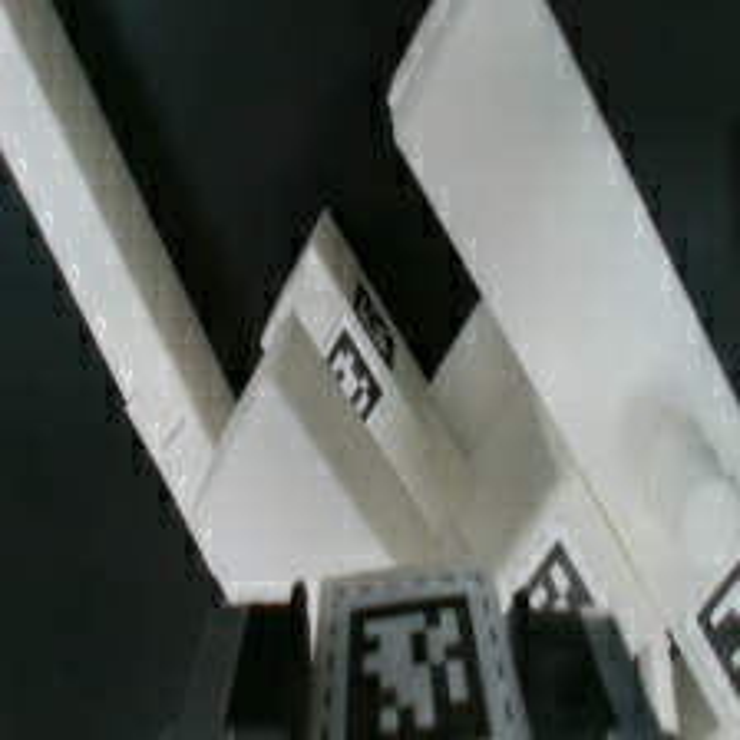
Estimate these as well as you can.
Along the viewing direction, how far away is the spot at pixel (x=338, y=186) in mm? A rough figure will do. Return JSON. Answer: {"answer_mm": 211}
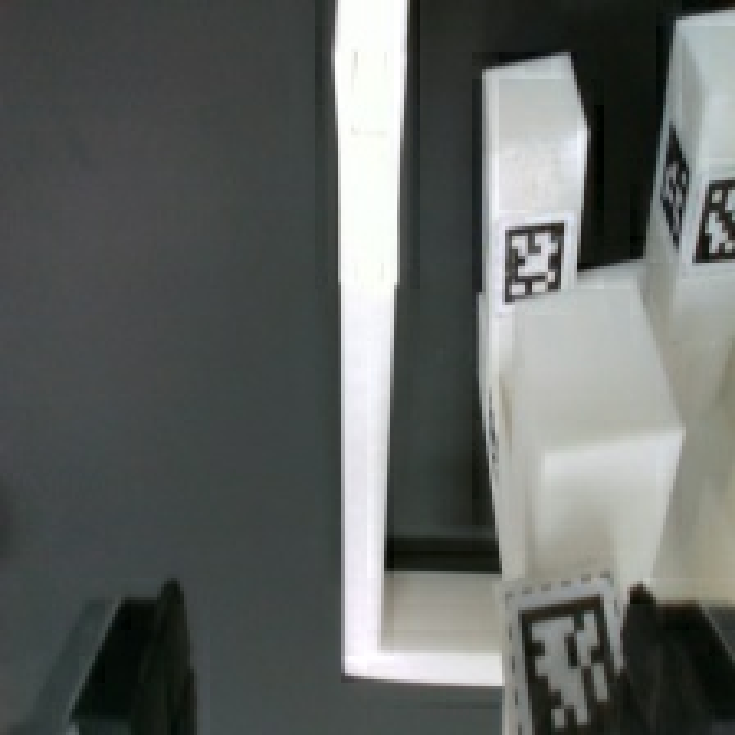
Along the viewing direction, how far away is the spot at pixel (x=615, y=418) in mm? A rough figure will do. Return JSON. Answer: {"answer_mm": 120}
